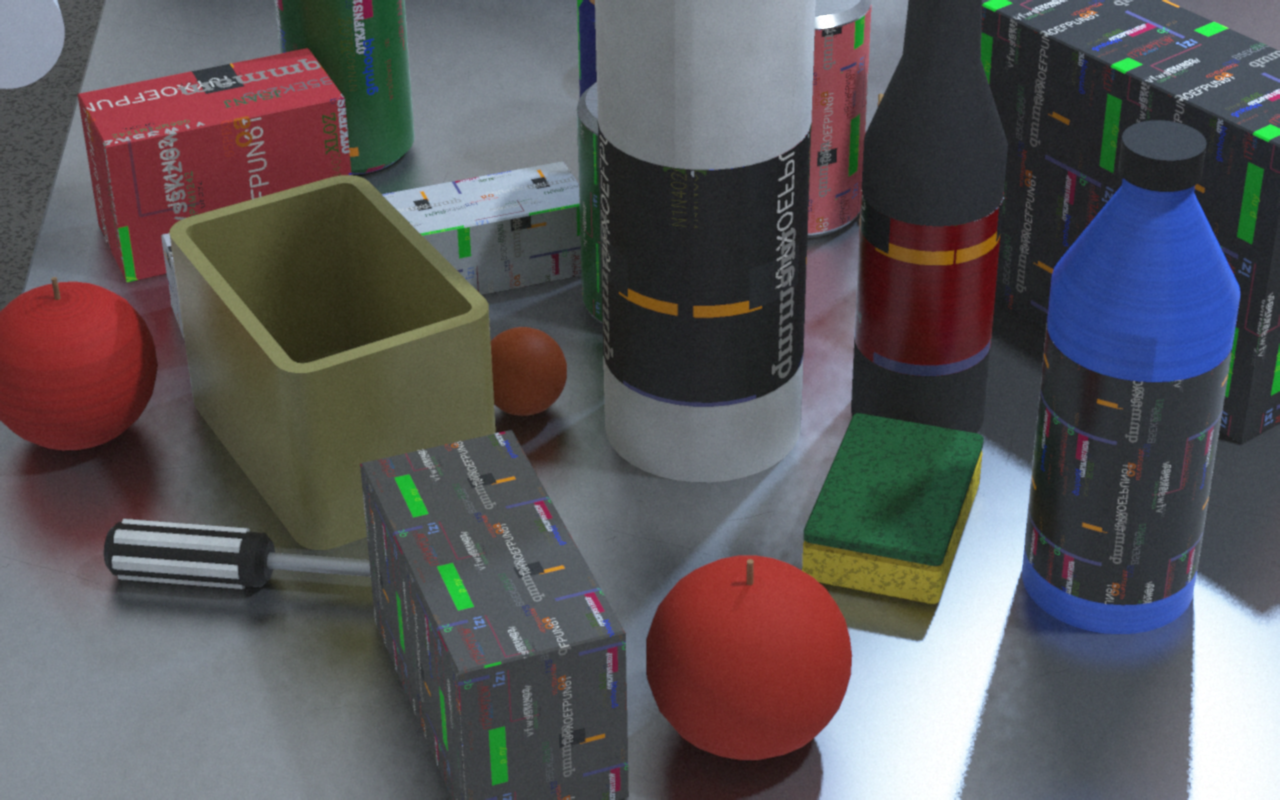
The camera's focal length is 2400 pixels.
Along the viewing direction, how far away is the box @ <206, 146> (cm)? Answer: 115.9 cm.
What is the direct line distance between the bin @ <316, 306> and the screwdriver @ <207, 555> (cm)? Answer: 17.3 cm.
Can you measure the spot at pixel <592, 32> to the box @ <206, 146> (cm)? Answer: 19.7 cm.
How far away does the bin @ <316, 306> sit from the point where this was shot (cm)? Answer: 110.6 cm.
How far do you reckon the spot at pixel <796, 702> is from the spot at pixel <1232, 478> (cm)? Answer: 27.9 cm.
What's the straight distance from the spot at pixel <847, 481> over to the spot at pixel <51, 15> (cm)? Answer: 49.8 cm.
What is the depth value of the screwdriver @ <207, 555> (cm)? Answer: 97.3 cm.
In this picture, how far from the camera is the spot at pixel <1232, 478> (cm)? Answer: 104.0 cm.
